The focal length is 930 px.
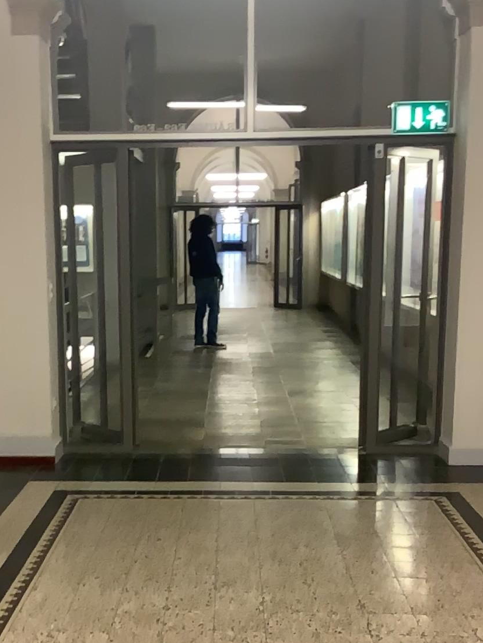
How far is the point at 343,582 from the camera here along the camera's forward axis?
403 cm

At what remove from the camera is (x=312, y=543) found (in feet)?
14.9

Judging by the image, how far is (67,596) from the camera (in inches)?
151

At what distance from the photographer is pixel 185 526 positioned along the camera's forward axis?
4.80 meters

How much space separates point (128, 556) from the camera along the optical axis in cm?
433

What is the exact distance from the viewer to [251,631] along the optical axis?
11.6 feet
